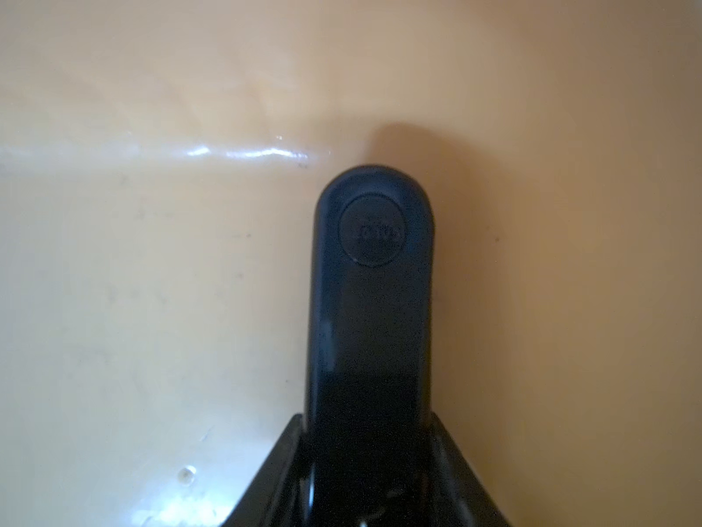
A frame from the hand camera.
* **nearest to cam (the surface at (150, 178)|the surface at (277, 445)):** surface at (277, 445)
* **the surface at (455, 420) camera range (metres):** 0.104
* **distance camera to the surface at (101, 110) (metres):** 0.101
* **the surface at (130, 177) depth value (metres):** 0.103
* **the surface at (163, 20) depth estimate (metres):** 0.096
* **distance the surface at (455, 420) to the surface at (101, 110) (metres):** 0.155
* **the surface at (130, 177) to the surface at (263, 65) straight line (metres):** 0.056
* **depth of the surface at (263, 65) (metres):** 0.096
